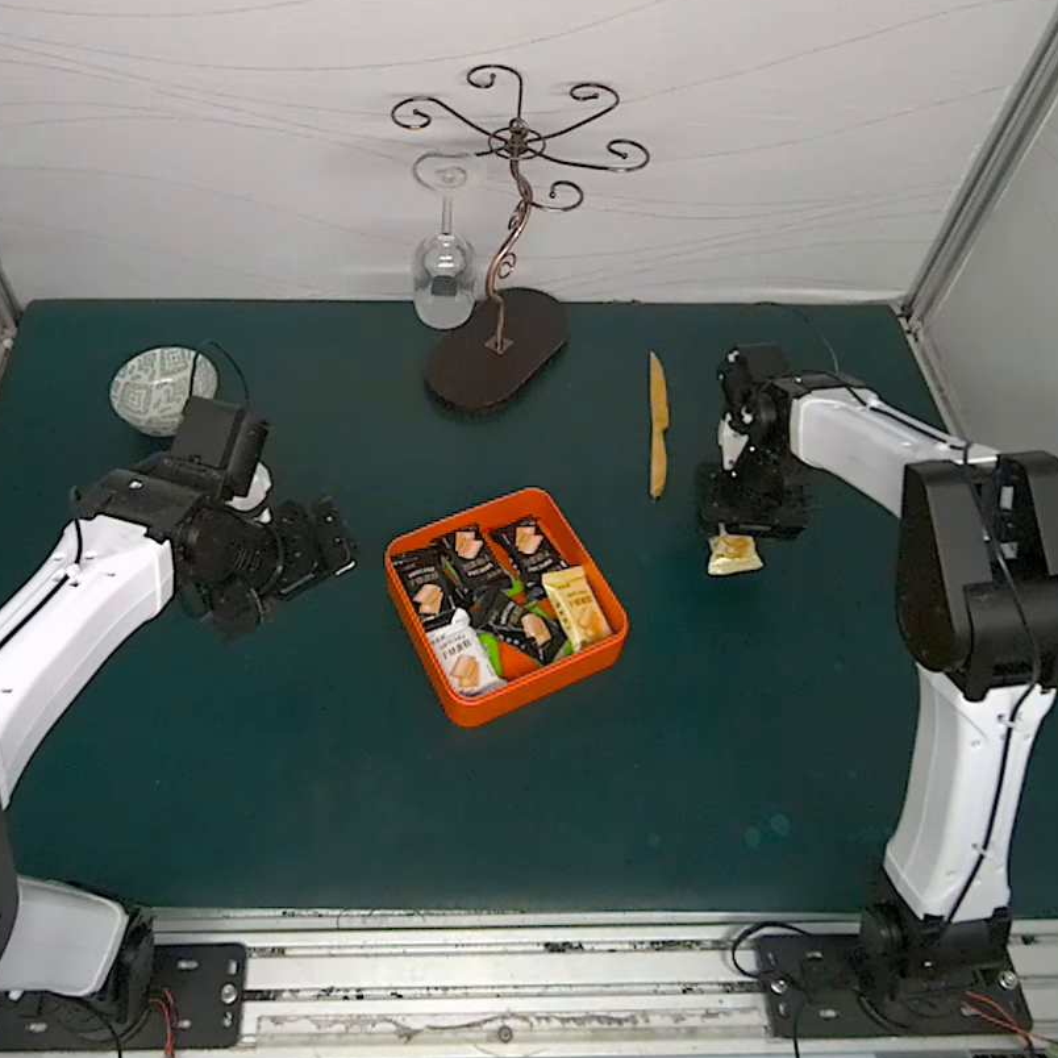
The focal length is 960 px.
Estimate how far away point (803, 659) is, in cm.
93.1
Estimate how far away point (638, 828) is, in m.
0.83
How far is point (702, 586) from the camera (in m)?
1.00
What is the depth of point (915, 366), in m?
1.19
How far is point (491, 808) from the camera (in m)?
0.85
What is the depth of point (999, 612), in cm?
56.0
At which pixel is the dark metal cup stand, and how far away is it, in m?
(507, 334), 1.166 m
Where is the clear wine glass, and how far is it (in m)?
(441, 277), 0.994 m
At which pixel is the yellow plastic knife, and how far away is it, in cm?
(659, 396), 114.4 cm
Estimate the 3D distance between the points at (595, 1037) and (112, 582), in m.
0.53
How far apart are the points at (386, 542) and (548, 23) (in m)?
0.55
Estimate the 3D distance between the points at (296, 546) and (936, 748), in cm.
46.5
